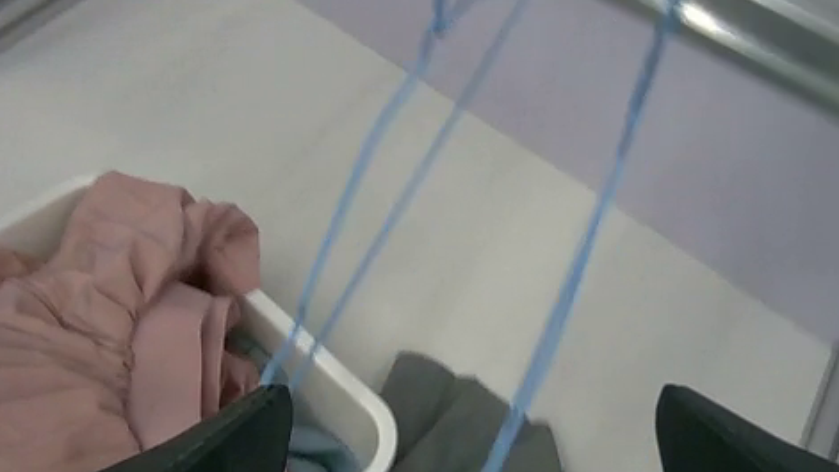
What's the sideways correction so the jaws line up with the white bin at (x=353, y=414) (centimetres)?
left by 9.1

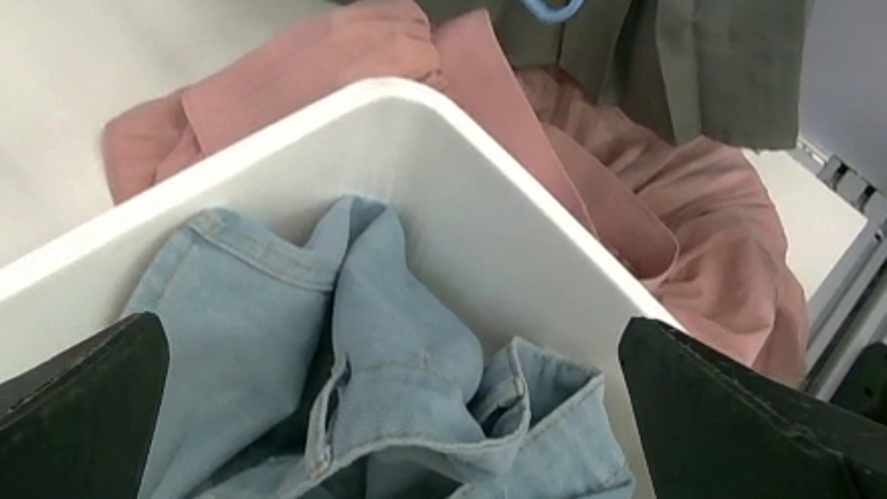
What's the sideways correction so the jaws line up with the white bin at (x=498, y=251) (centimetres)?
right by 4.9

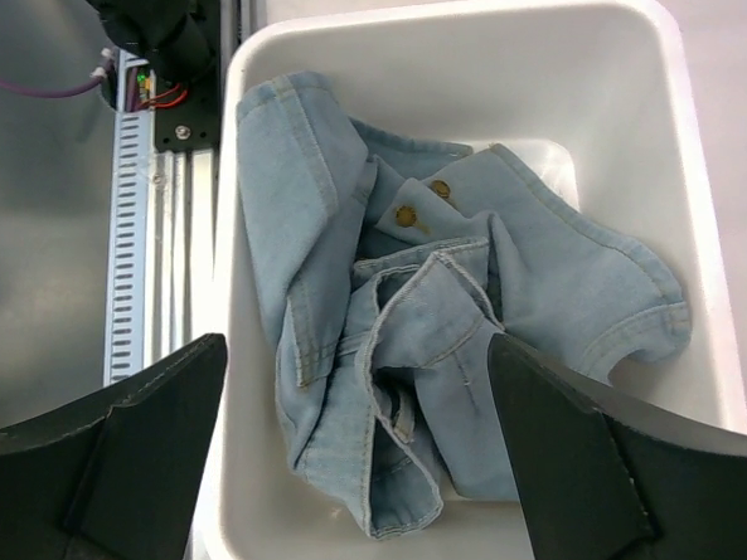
What's the sideways correction so the jaws line up with the white bin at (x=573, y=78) (centimetres)?
right by 15.6

